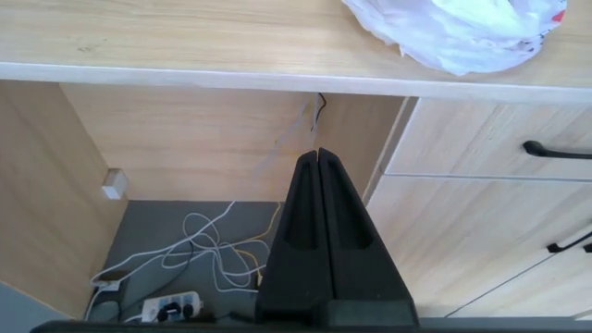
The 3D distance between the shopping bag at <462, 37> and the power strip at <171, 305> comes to 105 centimeters.
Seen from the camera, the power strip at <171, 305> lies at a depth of 98 centimeters.
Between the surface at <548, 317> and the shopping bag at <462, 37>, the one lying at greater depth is the surface at <548, 317>.
